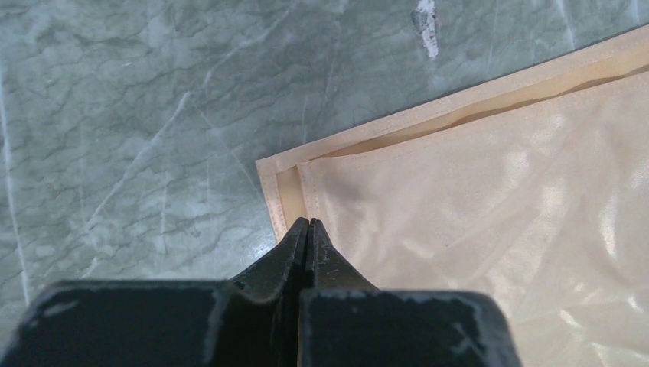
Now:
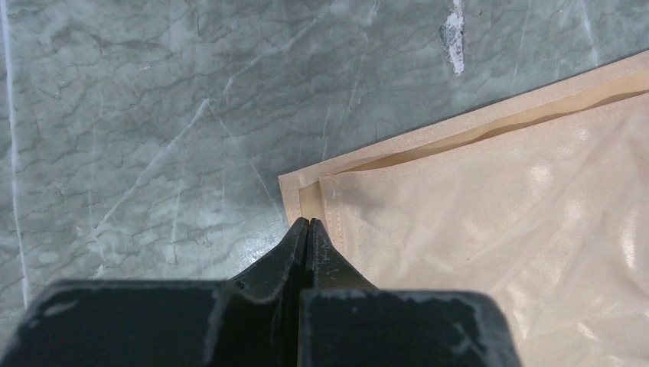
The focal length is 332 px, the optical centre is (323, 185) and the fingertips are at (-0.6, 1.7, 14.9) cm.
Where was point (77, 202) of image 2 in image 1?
[69, 197]
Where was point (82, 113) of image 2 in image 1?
[69, 110]
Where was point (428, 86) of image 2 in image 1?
[404, 71]
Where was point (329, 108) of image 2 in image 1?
[306, 97]
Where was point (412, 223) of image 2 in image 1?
[389, 209]
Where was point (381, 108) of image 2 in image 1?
[357, 94]
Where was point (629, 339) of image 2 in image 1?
[612, 327]
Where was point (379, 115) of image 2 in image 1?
[356, 101]
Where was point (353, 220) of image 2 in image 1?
[331, 205]
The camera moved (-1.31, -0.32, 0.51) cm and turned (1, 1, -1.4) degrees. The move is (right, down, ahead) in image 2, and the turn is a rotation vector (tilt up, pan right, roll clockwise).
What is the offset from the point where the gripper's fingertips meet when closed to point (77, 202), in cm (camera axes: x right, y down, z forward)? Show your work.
In image 1: (69, 197)
Lens distortion: small
Corrected for the turn = (69, 197) rotated by (-1, -1, 1.4) degrees = (59, 197)
Shift in x = 59 − 77 = -18 px
Pixels from centre = 59 − 323 = -264 px
Depth = (focal length × move right − pixels from centre × move ahead) / shift = (332 × (-1.31) − (-264) × 0.51) / (-18) = (-434.92 − (-134.64)) / (-18) = -300.28 / (-18) = 16.7 cm
Right of the camera ≈ -12.6 cm
Down from the camera ≈ 0.9 cm
Offset = (right, down, depth) − fingertips = (-12.6, 0.9, 16.7) − (-0.6, 1.7, 14.9) = (-12.0, -0.8, 1.8) cm
If I closed now, would that point be between the fingertips? no
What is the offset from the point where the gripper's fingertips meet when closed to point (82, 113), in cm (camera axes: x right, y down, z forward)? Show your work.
In image 1: (69, 110)
Lens distortion: small
Corrected for the turn = (69, 110) rotated by (-1, -1, 1.4) degrees = (63, 109)
Shift in x = 63 − 82 = -19 px
Pixels from centre = 63 − 323 = -260 px
Depth = (focal length × move right − pixels from centre × move ahead) / shift = (332 × (-1.31) − (-260) × 0.51) / (-19) = (-434.92 − (-132.6)) / (-19) = -302.32 / (-19) = 15.9 cm
Right of the camera ≈ -11.7 cm
Down from the camera ≈ -3.5 cm
Offset = (right, down, depth) − fingertips = (-11.7, -3.5, 15.9) − (-0.6, 1.7, 14.9) = (-11.1, -5.2, 1.0) cm
If I closed now, would that point be between the fingertips? no
